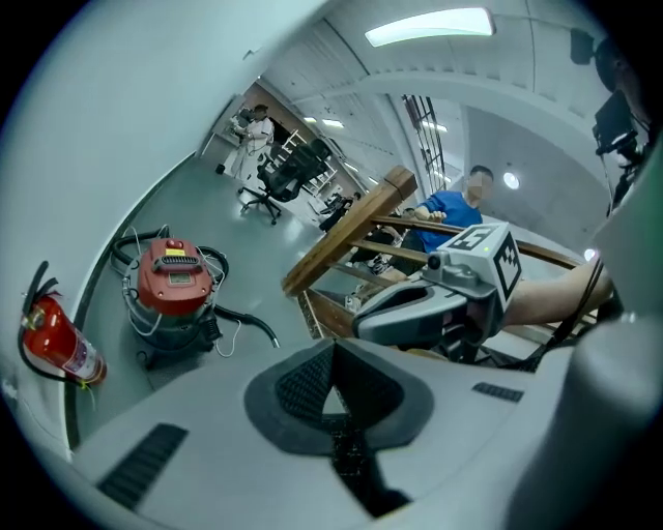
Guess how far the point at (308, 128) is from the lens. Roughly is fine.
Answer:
Approximately 4.8 m.
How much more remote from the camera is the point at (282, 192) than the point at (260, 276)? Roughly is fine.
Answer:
Approximately 0.5 m.
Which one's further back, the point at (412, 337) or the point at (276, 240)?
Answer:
The point at (276, 240).
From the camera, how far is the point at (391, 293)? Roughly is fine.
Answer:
Approximately 0.2 m.
